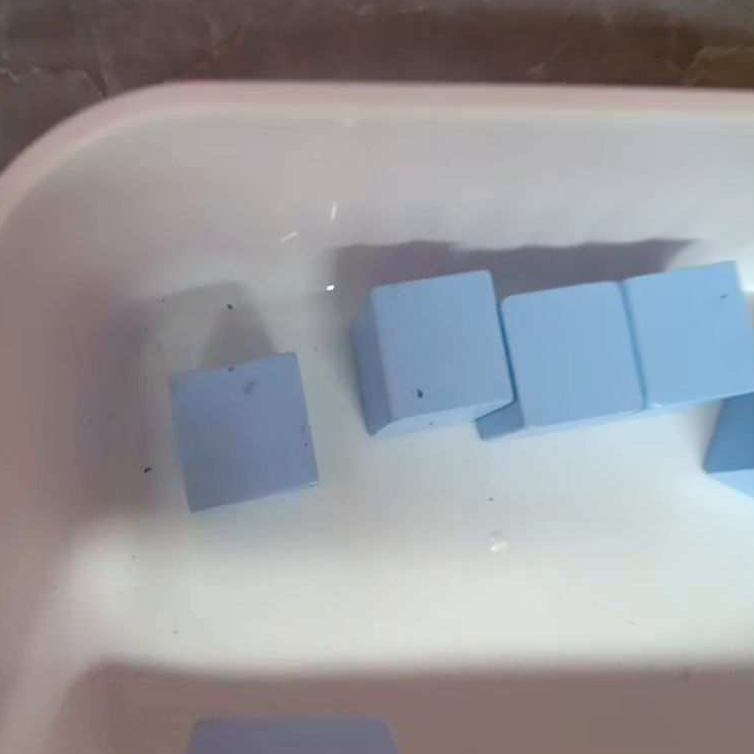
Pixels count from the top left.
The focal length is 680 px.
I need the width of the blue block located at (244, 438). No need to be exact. 3 cm.
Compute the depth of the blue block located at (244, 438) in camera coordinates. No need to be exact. 15 cm.
